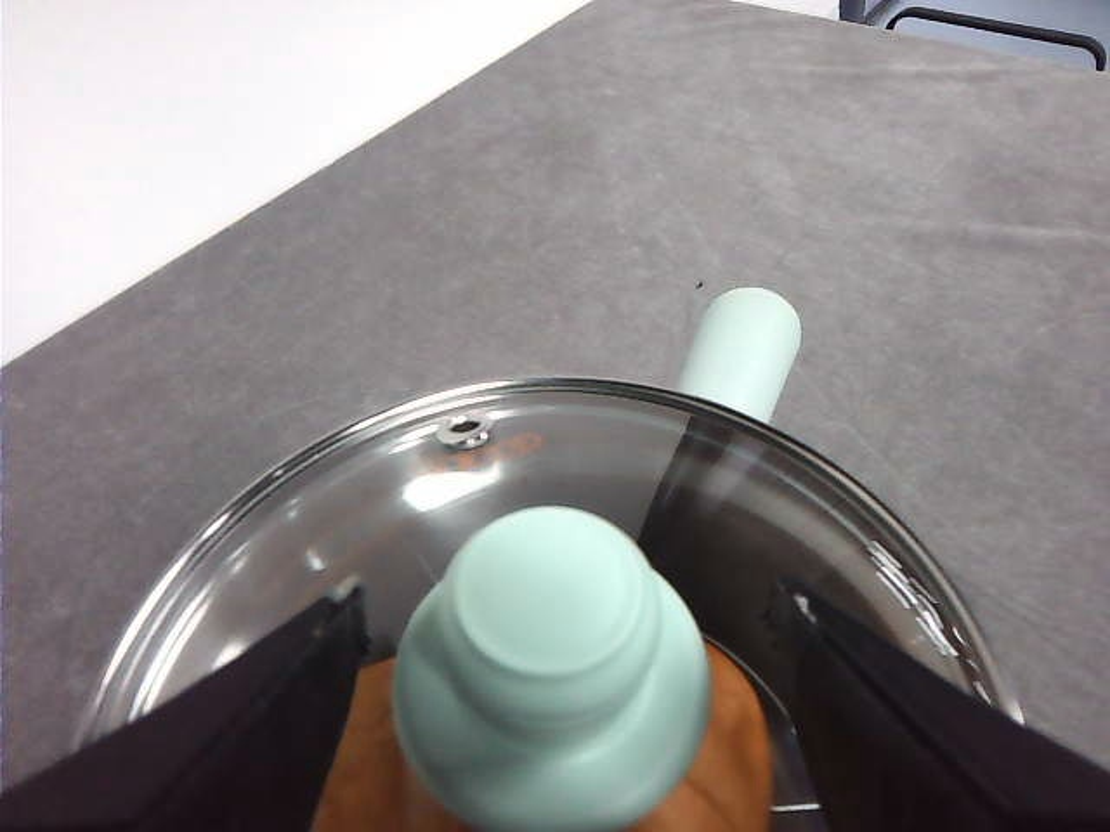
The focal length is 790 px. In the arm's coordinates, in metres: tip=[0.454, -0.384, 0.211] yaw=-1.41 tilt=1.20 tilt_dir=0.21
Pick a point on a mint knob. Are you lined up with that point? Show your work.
Mint knob: at (554, 668)
Where the gripper would land, going straight down: (574, 605)
Error right in the image ~ -0.002 m
Error up in the image ~ -0.017 m
Image right, in the arm's axes = (cos(yaw), sin(yaw)) = (cos(-1.41), sin(-1.41)) = (0.160, -0.987)
Image up, in the arm's axes = (-sin(yaw), cos(yaw)) = (0.987, 0.160)
Move = error right * image right + error up * image up = -0.002 * (0.160, -0.987) + (-0.017) * (0.987, 0.160) = (-0.017, -0.001) m
Goal = tip + move = (0.454, -0.384) + (-0.017, -0.001) = (0.437, -0.385) m
Length of the move = sqrt((-0.017)**2 + (-0.001)**2) = 0.017 m
Lined up (within 0.02 m)? 0.017 < 0.02, so yes
